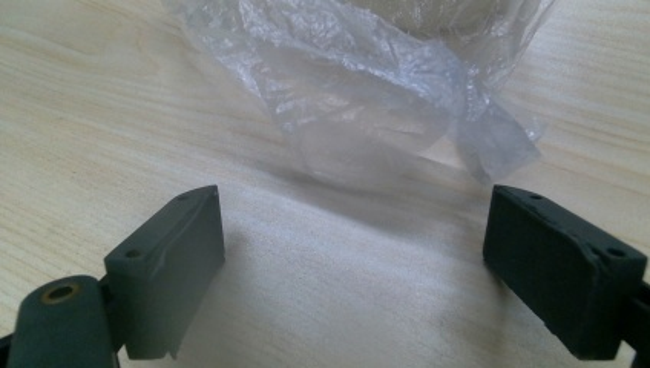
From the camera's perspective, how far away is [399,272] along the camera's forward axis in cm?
10.1

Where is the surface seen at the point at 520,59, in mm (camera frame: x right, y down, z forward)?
(83, -53, 141)

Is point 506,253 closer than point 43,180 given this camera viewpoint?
Yes

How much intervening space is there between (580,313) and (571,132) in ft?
0.290

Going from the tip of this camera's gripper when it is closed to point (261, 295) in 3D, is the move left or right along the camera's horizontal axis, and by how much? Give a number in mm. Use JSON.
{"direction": "left", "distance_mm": 27}

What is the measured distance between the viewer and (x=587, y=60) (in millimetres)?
141

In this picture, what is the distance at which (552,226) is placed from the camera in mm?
68

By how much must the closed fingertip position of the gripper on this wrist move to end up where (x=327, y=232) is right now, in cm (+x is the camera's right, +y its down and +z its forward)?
(-0.8, 0.9, -0.6)

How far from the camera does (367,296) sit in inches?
3.82

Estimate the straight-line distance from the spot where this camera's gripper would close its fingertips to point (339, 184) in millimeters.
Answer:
7

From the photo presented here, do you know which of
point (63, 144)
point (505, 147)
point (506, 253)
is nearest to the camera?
point (506, 253)

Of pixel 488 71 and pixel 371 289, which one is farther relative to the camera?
pixel 488 71

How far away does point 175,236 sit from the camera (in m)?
0.067

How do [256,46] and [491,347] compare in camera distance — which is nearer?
[491,347]

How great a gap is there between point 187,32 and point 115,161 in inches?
2.22

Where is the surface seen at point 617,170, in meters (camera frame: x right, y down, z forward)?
(0.103, -0.004, 0.116)

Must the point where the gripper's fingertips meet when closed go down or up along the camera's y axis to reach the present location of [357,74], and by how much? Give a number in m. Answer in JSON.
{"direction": "up", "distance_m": 0.040}

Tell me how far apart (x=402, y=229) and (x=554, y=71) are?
0.326ft

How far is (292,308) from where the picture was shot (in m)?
0.095

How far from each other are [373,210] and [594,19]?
14.4 cm

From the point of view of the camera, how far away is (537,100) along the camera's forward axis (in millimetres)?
131

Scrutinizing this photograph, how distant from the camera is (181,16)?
0.136 meters

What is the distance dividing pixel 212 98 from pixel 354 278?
0.291 feet

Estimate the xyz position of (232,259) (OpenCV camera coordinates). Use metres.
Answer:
(-0.028, 0.023, 0.102)

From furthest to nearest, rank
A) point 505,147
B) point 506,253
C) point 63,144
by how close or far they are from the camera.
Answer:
1. point 63,144
2. point 505,147
3. point 506,253

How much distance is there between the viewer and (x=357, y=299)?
0.097m

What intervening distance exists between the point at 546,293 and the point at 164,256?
78 millimetres
